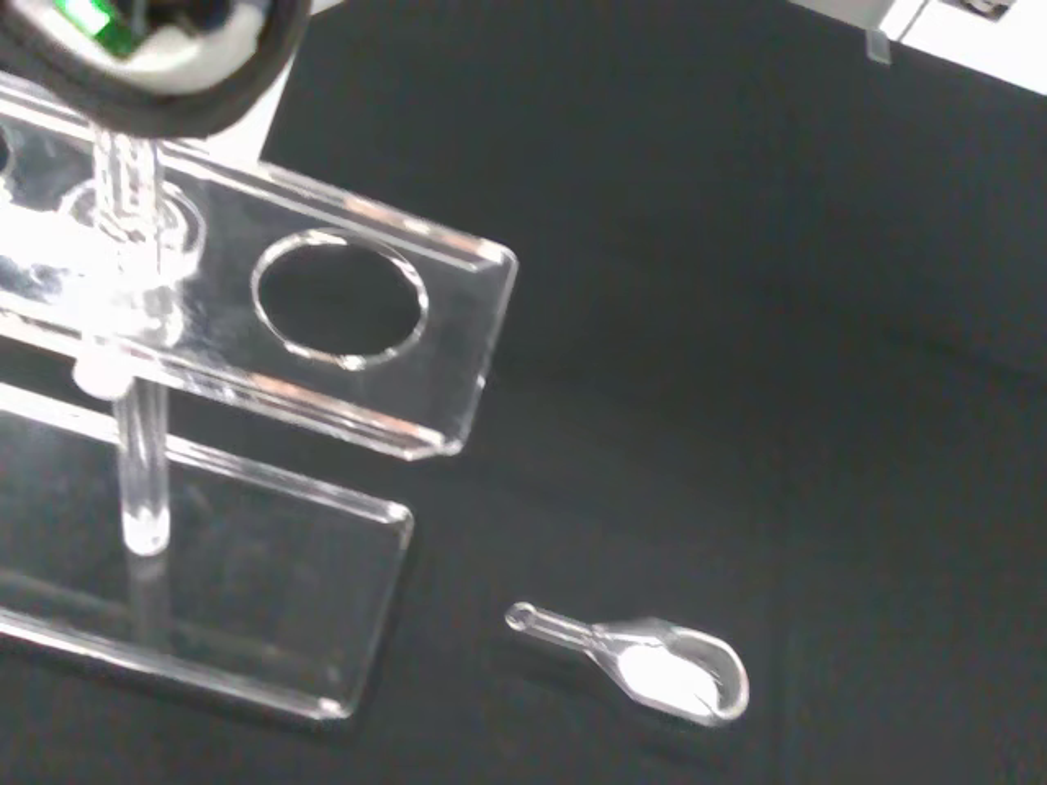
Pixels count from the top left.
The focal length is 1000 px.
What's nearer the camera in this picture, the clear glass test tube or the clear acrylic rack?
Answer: the clear glass test tube
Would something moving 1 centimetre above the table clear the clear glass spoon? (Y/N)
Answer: N
